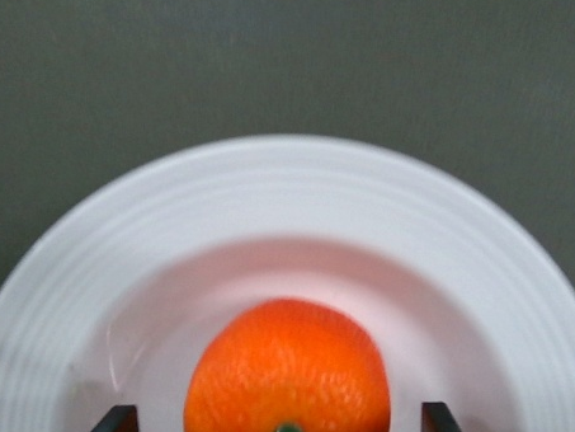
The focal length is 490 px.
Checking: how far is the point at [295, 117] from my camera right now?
~19.0 cm
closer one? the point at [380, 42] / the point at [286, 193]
the point at [286, 193]
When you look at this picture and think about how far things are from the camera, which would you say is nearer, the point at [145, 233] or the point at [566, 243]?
the point at [145, 233]
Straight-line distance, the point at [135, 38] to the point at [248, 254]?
~9.4 cm
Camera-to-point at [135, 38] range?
~19.3 cm
